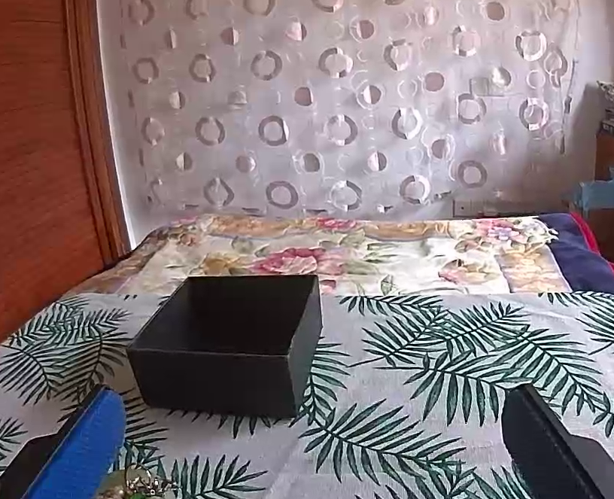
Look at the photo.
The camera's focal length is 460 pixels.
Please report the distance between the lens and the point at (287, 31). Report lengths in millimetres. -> 2015mm
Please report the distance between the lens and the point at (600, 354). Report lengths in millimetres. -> 332mm
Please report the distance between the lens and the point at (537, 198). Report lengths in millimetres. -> 2069mm
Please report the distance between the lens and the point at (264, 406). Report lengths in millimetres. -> 319mm
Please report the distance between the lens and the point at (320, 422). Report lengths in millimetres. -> 314mm
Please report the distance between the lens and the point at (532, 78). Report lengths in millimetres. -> 1875mm
